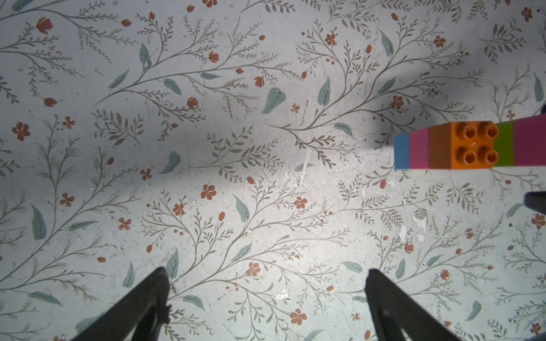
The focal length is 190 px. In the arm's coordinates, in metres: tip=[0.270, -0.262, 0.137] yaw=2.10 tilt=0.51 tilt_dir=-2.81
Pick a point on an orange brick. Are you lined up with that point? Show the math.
Orange brick: pixel (461, 142)
Spot straight below the gripper: (261, 222)
Error right in the picture ≈ 0.134 m
Error up in the picture ≈ 0.069 m
Picture right, in the arm's axes = (cos(yaw), sin(yaw)) = (cos(2.10), sin(2.10)) = (-0.505, 0.863)
Picture up, in the arm's axes = (-sin(yaw), cos(yaw)) = (-0.863, -0.505)
Move = error right · picture right + error up · picture up = 0.134 · (-0.505, 0.863) + 0.069 · (-0.863, -0.505) = (-0.127, 0.081) m
Goal = tip + move = (0.270, -0.262) + (-0.127, 0.081) = (0.143, -0.181) m
Length of the move = √((-0.127)² + 0.081²) = 0.151 m
Lined up (within 0.02 m)? 0.151 ≥ 0.02, so no
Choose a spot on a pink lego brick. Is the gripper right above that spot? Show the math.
Pink lego brick: pixel (419, 135)
Spot straight below the gripper: (261, 222)
Error right in the picture ≈ 0.128 m
Error up in the picture ≈ 0.079 m
Picture right, in the arm's axes = (cos(yaw), sin(yaw)) = (cos(2.10), sin(2.10)) = (-0.505, 0.863)
Picture up, in the arm's axes = (-sin(yaw), cos(yaw)) = (-0.863, -0.505)
Move = error right · picture right + error up · picture up = 0.128 · (-0.505, 0.863) + 0.079 · (-0.863, -0.505) = (-0.133, 0.071) m
Goal = tip + move = (0.270, -0.262) + (-0.133, 0.071) = (0.137, -0.191) m
Length of the move = √((-0.133)² + 0.071²) = 0.151 m
Lined up (within 0.02 m)? 0.151 ≥ 0.02, so no
